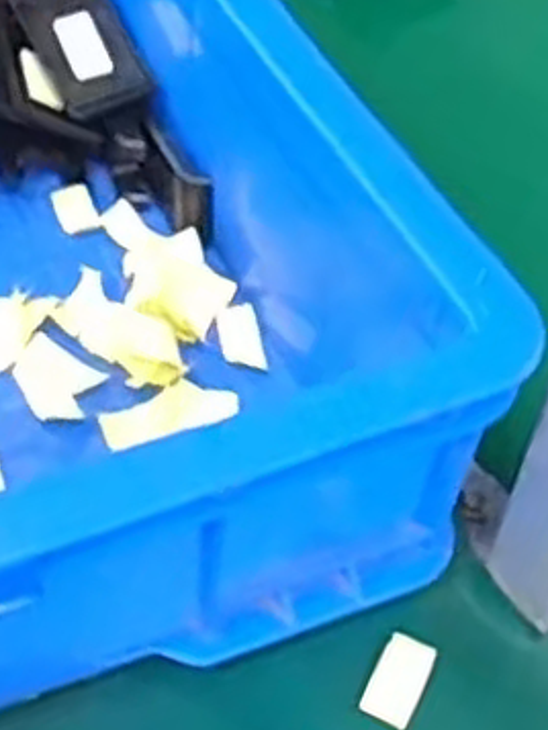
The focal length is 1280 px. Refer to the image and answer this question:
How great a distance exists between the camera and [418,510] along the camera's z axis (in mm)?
426

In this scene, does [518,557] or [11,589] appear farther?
[518,557]

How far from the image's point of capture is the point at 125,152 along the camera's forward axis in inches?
20.87

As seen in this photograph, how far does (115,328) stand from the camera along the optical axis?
0.498 meters

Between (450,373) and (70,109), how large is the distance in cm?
25.8

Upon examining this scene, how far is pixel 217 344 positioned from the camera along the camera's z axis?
0.502 metres

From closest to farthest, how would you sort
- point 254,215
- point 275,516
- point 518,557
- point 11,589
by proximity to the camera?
1. point 11,589
2. point 275,516
3. point 518,557
4. point 254,215

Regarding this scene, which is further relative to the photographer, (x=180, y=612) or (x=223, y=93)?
(x=223, y=93)

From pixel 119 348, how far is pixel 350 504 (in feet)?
0.437

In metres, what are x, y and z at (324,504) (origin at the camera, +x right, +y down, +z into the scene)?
(0.015, 0.042, 0.390)

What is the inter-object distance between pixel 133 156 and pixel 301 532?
7.90 inches

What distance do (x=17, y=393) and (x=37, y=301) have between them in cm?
4.4

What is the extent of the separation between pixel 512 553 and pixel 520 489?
0.028 meters

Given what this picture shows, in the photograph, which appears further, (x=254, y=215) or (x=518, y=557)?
(x=254, y=215)

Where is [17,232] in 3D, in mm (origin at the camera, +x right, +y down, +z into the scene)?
(-109, -56, 538)

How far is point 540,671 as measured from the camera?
0.430 m

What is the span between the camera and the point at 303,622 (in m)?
0.419

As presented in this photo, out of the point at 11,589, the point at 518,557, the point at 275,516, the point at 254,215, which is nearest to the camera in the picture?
the point at 11,589

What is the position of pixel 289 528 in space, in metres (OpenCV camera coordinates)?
(0.004, 0.050, 0.393)

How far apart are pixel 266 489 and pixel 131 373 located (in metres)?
0.146

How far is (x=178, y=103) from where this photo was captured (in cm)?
53.5

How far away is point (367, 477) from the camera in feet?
1.259

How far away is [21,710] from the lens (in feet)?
1.327
